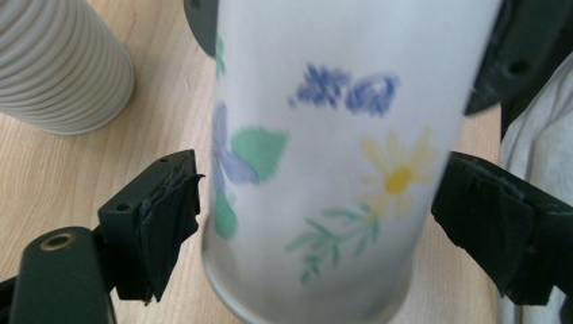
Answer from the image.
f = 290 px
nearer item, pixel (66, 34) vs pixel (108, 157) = pixel (66, 34)
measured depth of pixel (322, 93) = 5 centimeters
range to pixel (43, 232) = 16 centimeters
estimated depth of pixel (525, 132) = 19 centimeters
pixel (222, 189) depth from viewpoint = 6 centimeters
